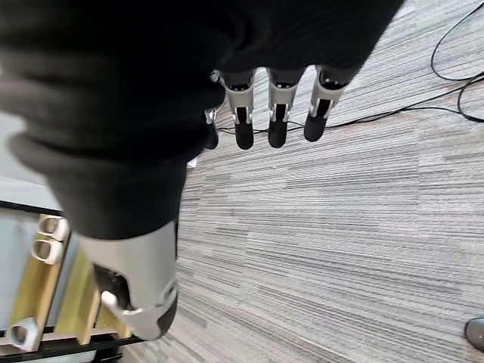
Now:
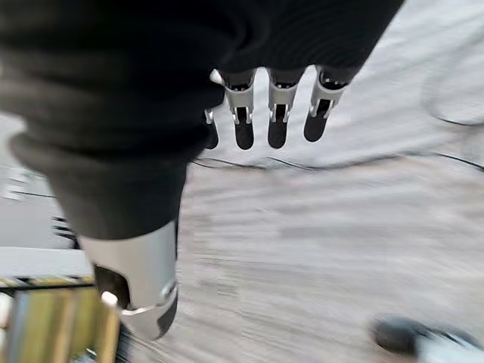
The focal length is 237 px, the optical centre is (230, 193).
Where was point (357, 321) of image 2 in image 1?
[344, 252]
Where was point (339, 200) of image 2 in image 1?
[341, 153]
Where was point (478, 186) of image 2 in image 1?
[462, 133]
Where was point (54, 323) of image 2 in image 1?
hidden
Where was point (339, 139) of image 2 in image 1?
[347, 101]
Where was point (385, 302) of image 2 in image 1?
[369, 234]
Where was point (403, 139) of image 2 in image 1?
[402, 97]
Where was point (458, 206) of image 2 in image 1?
[443, 151]
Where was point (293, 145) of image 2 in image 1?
[307, 109]
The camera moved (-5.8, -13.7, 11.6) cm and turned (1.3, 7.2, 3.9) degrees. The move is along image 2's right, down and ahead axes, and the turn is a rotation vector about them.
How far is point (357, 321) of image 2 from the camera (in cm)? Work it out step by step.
Same point in image 1: (344, 252)
Lens distortion: small
With the camera's turn undone = (344, 252) rotated by (-1.3, -7.2, -3.9) degrees = (313, 248)
Shift in y = 248 - 321 = -73 px
Pixels from centre = 248 - 193 = 55 px
Depth = (focal length × move down - pixels from centre × move ahead) / shift = (237 × (-13.7) - 55 × 11.6) / (-73) = (-3246.9 - 638) / (-73) = -3884.9 / (-73) = 53.2 cm
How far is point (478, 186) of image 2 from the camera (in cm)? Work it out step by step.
Same point in image 1: (462, 133)
Lens distortion: small
With the camera's turn undone = (462, 133) rotated by (-1.3, -7.2, -3.9) degrees = (405, 131)
Shift in x = 405 - 478 = -73 px
Pixels from centre = 405 - 230 = 175 px
Depth = (focal length × move right - pixels from centre × move ahead) / shift = (237 × (-5.8) - 175 × 11.6) / (-73) = (-1374.6 - 2030) / (-73) = -3404.6 / (-73) = 46.6 cm
